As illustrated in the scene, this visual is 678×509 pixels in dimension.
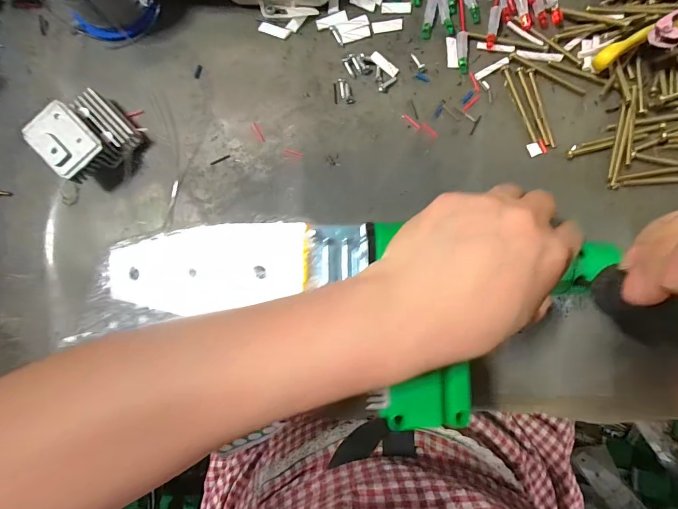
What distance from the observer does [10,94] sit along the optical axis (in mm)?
280

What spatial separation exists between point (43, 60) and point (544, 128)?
0.359 metres

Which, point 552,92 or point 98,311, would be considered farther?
point 552,92

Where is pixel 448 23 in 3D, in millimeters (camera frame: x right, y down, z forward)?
(78, -162, 250)

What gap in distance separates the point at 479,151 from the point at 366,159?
0.079 m

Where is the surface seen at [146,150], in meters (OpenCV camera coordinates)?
(-0.134, -0.073, 0.263)

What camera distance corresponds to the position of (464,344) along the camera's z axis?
14.8 cm

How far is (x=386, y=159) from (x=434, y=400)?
16.0 cm

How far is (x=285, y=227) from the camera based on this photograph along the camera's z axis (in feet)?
0.705

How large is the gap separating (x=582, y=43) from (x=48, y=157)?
0.365 metres

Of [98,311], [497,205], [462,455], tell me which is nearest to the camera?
[497,205]

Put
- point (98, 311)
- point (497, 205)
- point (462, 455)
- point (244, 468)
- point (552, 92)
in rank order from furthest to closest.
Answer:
point (244, 468)
point (462, 455)
point (552, 92)
point (98, 311)
point (497, 205)

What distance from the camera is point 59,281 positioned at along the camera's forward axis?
0.248 metres

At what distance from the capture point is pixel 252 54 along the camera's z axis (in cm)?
26.3

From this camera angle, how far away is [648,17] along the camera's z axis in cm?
22.6

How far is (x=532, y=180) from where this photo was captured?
237 millimetres

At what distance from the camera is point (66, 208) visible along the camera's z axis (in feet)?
0.868

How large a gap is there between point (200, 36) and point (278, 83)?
0.071m

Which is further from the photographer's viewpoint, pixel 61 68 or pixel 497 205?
pixel 61 68

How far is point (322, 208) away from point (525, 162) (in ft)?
0.475

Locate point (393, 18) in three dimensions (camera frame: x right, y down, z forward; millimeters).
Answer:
(40, -167, 256)

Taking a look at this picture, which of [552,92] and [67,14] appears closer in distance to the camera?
[552,92]

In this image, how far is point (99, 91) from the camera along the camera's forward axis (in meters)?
0.263
